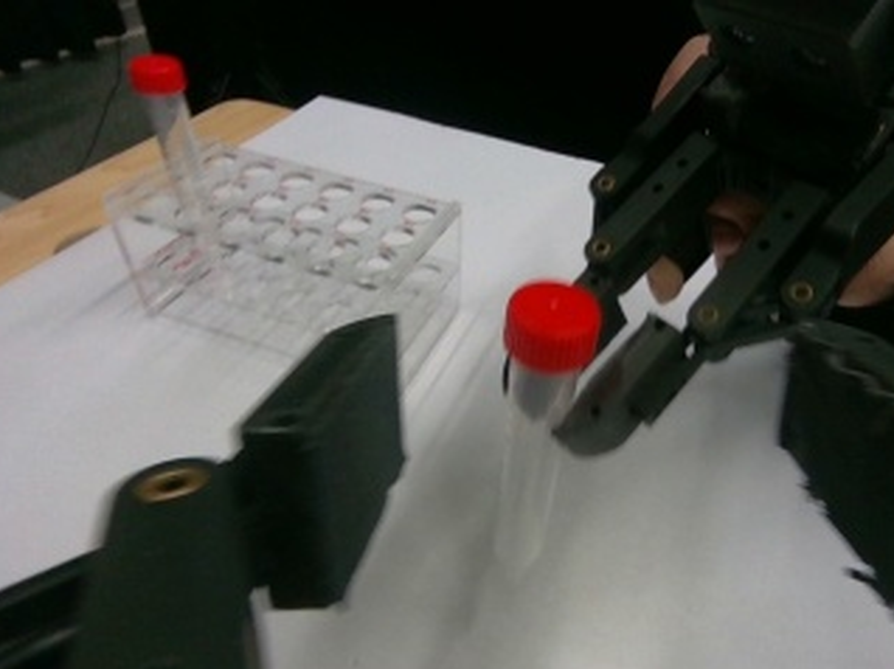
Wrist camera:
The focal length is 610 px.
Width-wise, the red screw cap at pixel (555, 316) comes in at 20 mm.
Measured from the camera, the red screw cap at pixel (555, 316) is 133 mm away.
